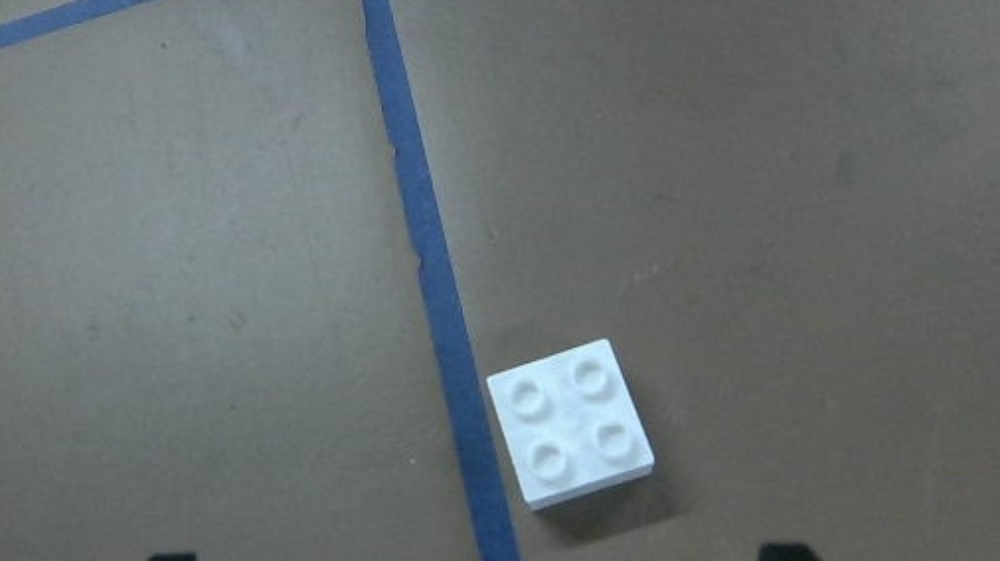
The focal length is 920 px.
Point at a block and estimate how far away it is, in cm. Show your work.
Position in the image: (570, 421)
Opposite edges: (549, 358), (593, 491)
Apparent span = √((593 − 549)² + (491 − 358)²) = 140 px
True span ≈ 3.3 cm
Depth = focal length × true span ÷ apparent span = 920 × 3.3 ÷ 140 = 21.7 cm
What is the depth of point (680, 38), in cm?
27.1
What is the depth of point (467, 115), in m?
0.28
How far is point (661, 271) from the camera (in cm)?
24.8
